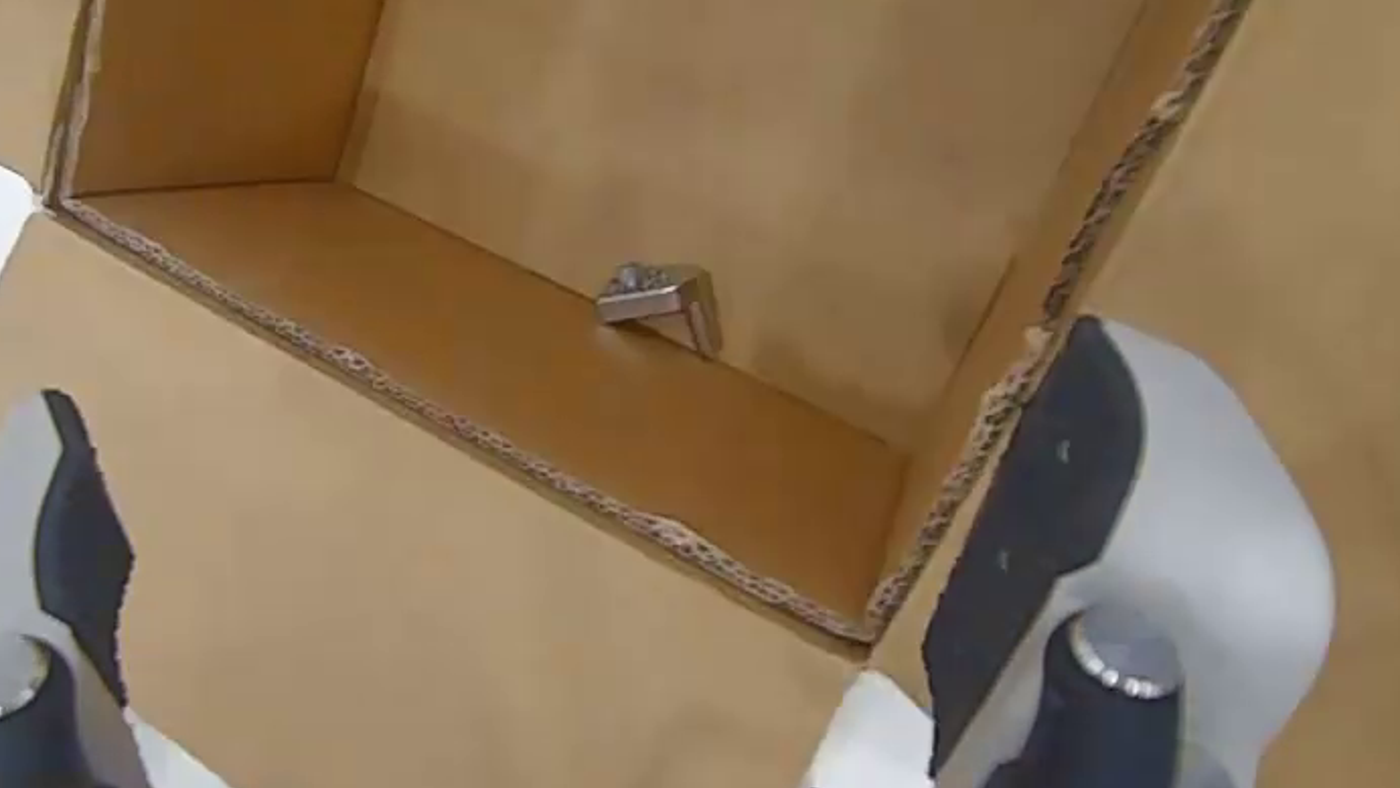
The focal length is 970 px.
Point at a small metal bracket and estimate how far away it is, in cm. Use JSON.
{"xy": [647, 290], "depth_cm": 38.6}
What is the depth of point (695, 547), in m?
0.26
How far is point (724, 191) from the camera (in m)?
0.39
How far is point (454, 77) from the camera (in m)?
0.43
